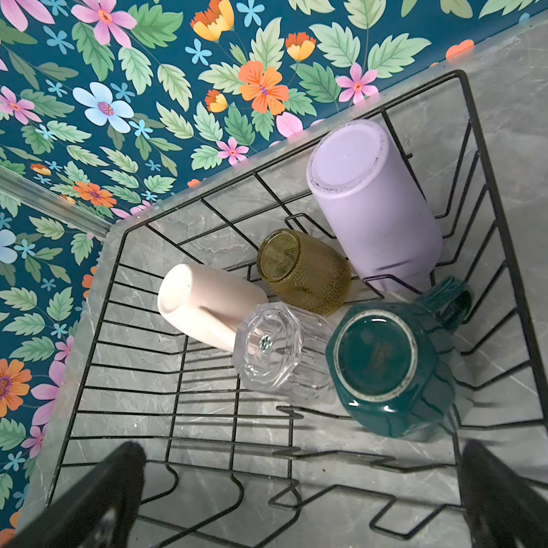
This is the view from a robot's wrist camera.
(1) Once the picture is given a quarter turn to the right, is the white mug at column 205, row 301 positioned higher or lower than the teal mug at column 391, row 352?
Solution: higher
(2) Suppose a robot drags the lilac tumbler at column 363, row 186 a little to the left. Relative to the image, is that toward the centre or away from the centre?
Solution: toward the centre
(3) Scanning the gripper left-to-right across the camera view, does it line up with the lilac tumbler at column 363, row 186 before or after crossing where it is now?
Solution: after
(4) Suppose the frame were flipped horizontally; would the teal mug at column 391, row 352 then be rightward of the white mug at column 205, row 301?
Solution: no
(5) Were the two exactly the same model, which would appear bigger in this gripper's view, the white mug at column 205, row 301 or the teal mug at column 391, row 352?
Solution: the teal mug
